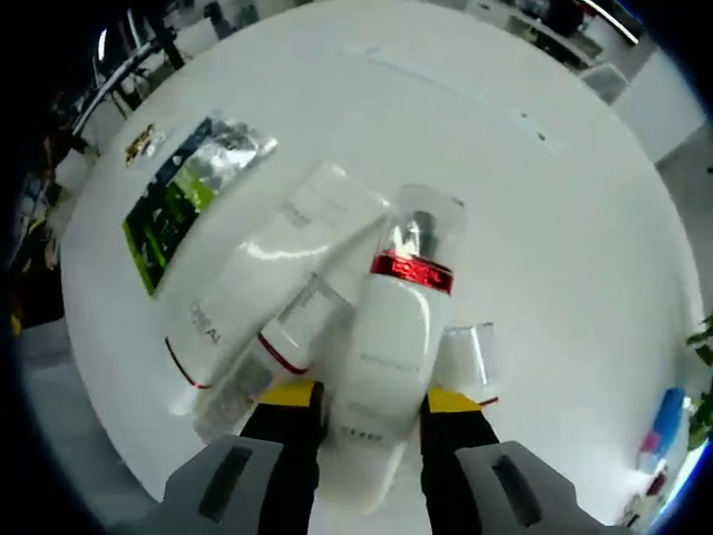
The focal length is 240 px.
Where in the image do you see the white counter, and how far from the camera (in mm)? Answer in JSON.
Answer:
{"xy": [535, 222], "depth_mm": 146}

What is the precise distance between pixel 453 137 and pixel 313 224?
134mm

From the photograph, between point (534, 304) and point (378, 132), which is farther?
point (378, 132)

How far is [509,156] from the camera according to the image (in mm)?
159

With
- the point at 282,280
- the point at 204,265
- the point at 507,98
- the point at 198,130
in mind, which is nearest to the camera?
the point at 282,280

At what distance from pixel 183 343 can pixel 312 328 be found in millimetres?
78

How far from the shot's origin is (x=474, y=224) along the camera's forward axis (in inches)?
5.67

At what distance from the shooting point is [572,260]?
14.2 centimetres

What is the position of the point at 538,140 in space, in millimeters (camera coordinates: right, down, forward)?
(175, -143, 168)

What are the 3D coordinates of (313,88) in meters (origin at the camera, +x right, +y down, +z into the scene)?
(-0.057, -0.187, 0.172)

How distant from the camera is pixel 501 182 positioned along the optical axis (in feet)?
0.500

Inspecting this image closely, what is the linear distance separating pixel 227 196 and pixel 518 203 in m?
0.220

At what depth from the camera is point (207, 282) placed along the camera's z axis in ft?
0.435

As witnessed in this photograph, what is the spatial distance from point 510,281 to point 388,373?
0.345 ft

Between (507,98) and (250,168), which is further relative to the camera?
(507,98)

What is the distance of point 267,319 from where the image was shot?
0.357 feet

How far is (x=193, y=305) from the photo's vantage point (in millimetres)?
105

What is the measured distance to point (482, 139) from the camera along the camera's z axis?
0.161 m
